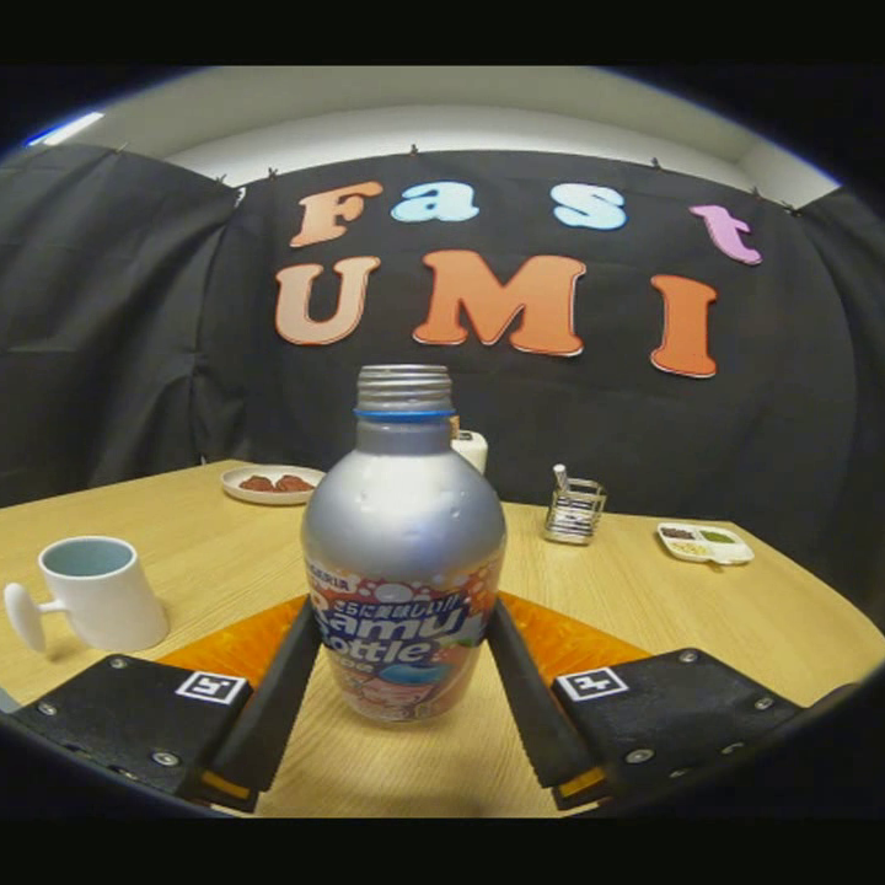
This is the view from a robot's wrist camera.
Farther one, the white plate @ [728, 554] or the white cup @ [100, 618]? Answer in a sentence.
It would be the white plate.
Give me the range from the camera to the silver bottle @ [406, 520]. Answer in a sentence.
The depth is 10.0cm.
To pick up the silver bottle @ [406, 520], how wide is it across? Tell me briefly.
roughly 5.8cm
